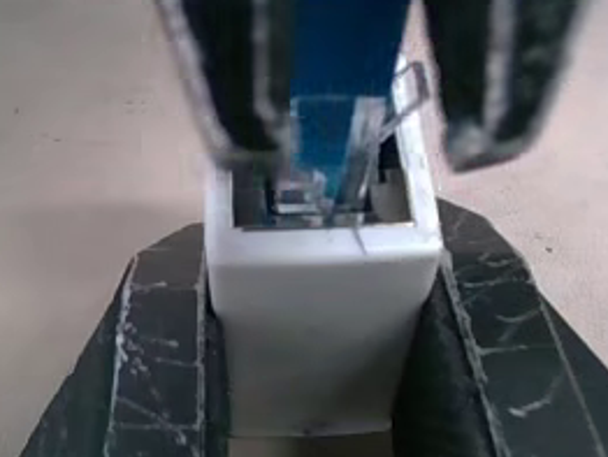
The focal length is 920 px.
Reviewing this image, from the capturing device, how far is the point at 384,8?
5.9 cm

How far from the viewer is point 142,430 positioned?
64 mm

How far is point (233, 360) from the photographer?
81 millimetres

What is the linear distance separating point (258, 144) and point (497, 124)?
14 mm

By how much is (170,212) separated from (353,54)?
0.046 meters

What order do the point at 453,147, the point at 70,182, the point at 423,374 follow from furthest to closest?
the point at 70,182 > the point at 423,374 > the point at 453,147

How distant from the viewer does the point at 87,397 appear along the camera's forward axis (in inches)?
2.65

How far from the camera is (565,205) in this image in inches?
4.17

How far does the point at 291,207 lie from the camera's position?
7.4 centimetres

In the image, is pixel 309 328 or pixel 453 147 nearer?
pixel 453 147

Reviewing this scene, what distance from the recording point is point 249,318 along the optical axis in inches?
3.02

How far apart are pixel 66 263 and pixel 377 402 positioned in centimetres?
3.6

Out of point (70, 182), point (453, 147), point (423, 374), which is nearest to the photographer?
point (453, 147)

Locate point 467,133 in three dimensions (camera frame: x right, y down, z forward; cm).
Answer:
(0.9, -0.6, 5.5)

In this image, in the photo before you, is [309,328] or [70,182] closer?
[309,328]

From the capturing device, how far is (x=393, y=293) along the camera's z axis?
76mm

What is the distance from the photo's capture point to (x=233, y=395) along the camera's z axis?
0.086 meters

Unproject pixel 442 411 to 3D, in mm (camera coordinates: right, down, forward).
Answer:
(10, 14, 71)

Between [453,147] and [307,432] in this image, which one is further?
[307,432]

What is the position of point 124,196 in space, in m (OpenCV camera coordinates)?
(-0.021, -0.004, 0.104)

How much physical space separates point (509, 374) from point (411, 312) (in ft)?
0.039
